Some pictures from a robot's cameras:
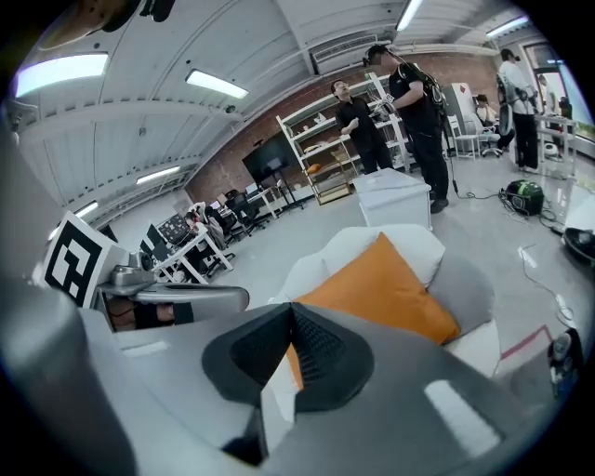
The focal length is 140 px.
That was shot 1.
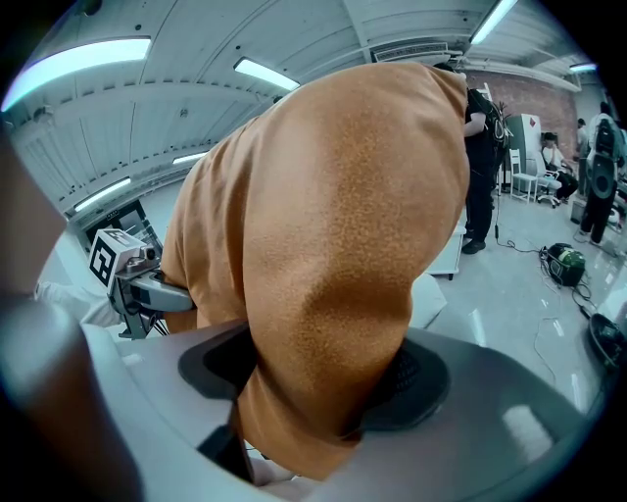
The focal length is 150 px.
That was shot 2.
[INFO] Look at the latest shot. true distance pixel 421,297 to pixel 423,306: 3 centimetres
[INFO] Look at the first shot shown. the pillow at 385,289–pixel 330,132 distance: 341 centimetres
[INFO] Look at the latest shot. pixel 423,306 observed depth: 41 centimetres
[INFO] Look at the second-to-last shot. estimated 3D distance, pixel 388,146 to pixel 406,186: 200 centimetres
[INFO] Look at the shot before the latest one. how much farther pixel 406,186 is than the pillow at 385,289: 54 centimetres
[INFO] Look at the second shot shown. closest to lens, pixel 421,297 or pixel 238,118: pixel 421,297
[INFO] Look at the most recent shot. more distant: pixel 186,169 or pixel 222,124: pixel 186,169
